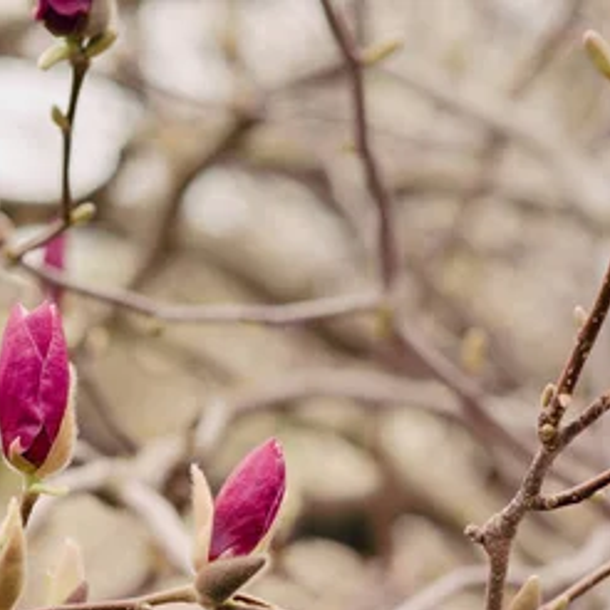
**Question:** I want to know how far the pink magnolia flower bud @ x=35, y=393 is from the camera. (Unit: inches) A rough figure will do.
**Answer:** Close to 20 in.

